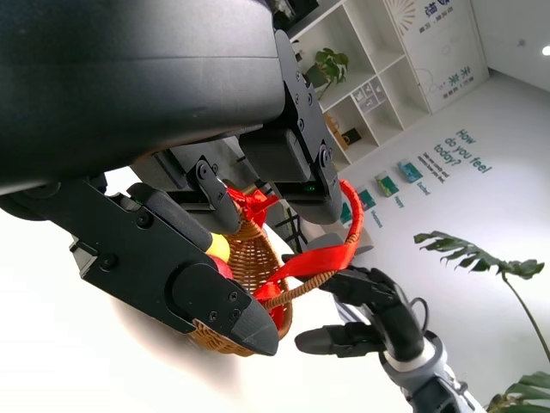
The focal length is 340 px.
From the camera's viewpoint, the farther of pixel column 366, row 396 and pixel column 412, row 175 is pixel column 412, row 175.
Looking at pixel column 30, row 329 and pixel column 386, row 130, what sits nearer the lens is pixel column 30, row 329.
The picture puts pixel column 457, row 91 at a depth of 3.69 metres.
